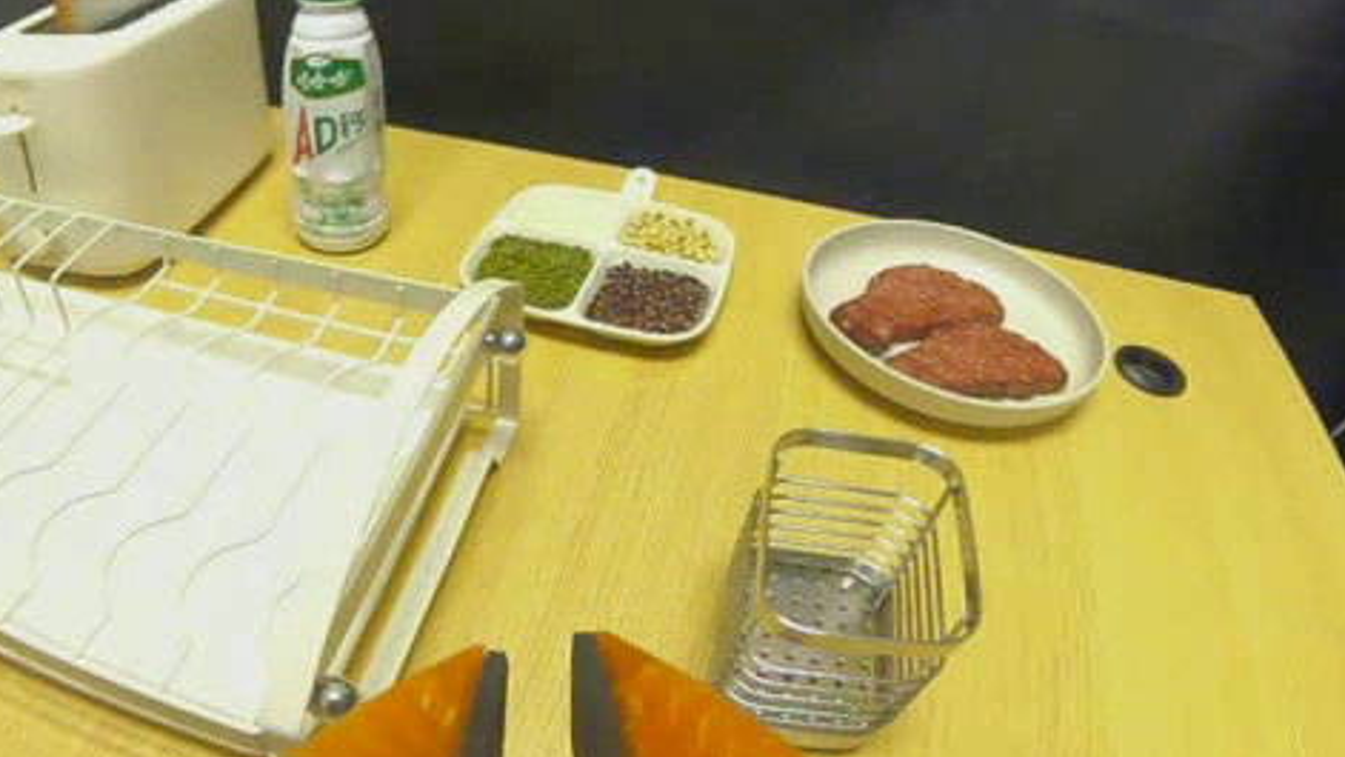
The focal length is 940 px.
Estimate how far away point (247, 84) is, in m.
0.60
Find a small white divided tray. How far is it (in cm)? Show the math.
Location: (561, 212)
Opposite edges: (492, 217), (726, 282)
Size in the image = sqrt((726 - 492)^2 + (282 - 217)^2) = 243 px
True size: about 15.6 cm
Distance from the camera = focal length * true size / size in the image = 940 * 15.6 / 243 = 60.3 cm
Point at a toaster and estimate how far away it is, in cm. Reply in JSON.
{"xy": [129, 107], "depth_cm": 47.5}
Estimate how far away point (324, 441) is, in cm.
40.5
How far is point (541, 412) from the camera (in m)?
0.46
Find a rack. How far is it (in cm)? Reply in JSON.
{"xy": [141, 464], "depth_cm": 38.9}
